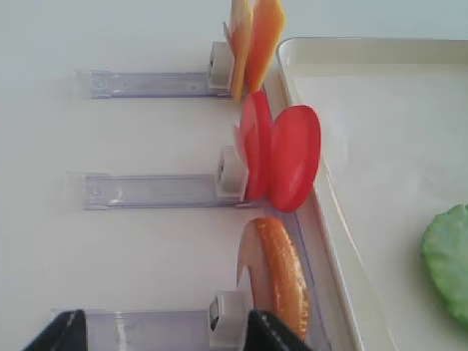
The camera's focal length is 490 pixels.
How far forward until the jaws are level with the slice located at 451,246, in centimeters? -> I'd say 21.7 cm.
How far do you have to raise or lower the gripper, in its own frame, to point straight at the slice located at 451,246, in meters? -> Move the gripper 0.078 m down.
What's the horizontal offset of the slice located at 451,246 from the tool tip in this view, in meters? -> Should be 0.208 m to the right.
